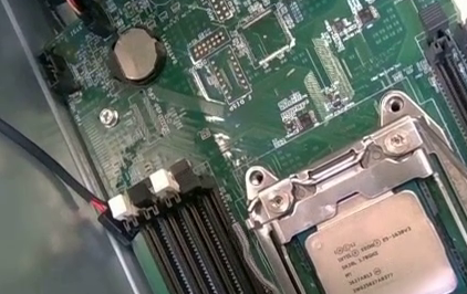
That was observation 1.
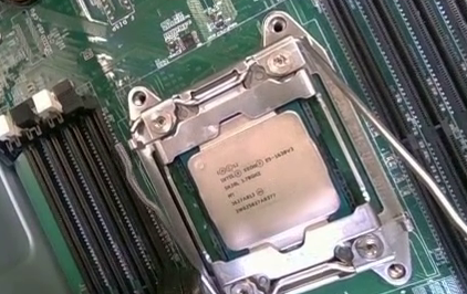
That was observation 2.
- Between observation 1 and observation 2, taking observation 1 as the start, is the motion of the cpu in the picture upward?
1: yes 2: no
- 1
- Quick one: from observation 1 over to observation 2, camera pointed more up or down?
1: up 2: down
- 2
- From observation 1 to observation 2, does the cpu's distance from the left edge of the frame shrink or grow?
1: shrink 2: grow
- 1
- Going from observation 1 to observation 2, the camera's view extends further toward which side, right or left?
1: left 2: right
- 2
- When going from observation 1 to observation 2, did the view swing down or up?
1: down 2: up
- 1
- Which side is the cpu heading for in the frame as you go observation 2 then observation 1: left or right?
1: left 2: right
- 2
